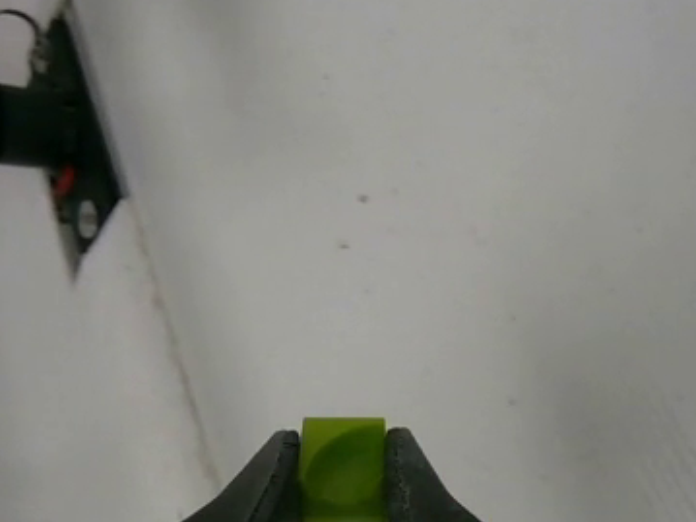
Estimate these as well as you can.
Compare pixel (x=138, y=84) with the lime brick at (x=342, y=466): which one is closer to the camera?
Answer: Should be the lime brick at (x=342, y=466).
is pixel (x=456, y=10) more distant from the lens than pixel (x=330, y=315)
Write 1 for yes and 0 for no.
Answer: 0
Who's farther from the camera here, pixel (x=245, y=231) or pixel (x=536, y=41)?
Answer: Probably pixel (x=245, y=231).
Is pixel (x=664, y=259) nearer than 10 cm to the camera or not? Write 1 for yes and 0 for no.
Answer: 0
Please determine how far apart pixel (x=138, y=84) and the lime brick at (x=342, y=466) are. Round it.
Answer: Roughly 46 cm.
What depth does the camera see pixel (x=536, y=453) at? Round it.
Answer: About 30 cm.
